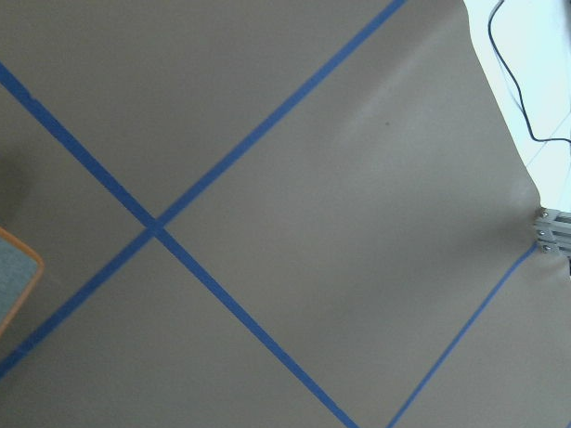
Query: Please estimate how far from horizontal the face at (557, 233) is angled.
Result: 77 degrees
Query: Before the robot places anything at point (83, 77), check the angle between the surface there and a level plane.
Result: 0 degrees
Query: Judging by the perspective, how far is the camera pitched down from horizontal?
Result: 59 degrees
